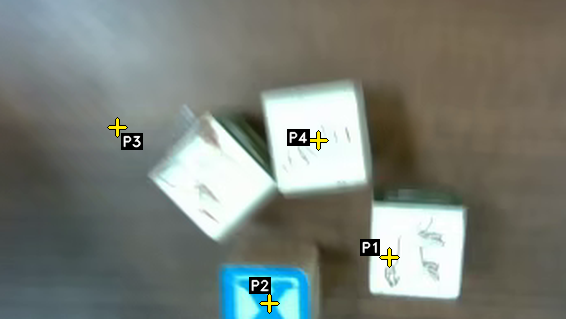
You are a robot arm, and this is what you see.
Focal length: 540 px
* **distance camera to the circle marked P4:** 6.6 inches.
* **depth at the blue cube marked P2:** 6.9 inches.
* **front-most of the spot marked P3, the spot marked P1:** The spot marked P1.
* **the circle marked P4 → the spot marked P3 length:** 3.5 inches.
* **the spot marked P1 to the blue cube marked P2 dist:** 1.7 inches.
